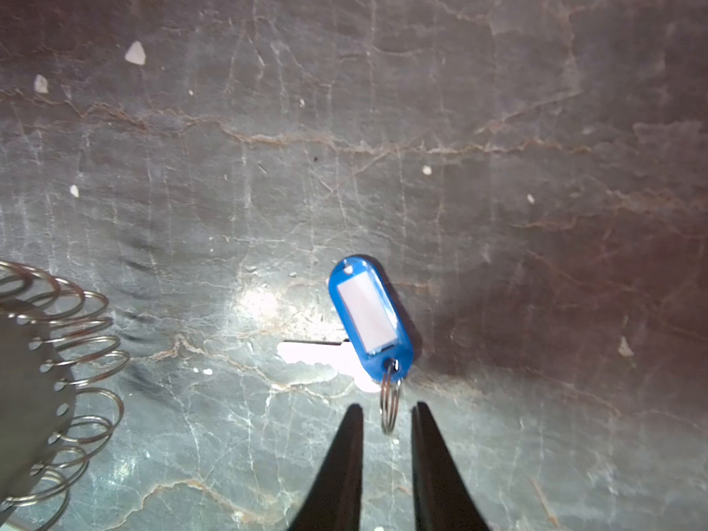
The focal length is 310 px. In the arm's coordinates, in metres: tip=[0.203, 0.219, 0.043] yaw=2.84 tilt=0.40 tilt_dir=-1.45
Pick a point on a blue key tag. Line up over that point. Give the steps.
Blue key tag: pixel (370, 305)
Going straight down, the gripper lands at: (397, 375)
Offset right in the image ≈ -0.011 m
Offset up in the image ≈ 0.025 m
Image right, in the arm's axes = (cos(yaw), sin(yaw)) = (cos(2.84), sin(2.84)) = (-0.955, 0.297)
Image up, in the arm's axes = (-sin(yaw), cos(yaw)) = (-0.297, -0.955)
Move = offset right · image right + offset up · image up = -0.011 · (-0.955, 0.297) + 0.025 · (-0.297, -0.955) = (0.003, -0.027) m
Target = tip + move = (0.203, 0.219) + (0.003, -0.027) = (0.206, 0.192) m
Distance to move = √(0.003² + (-0.027)²) = 0.027 m
Already lined up (within 0.02 m)? 0.027 ≥ 0.02, so no
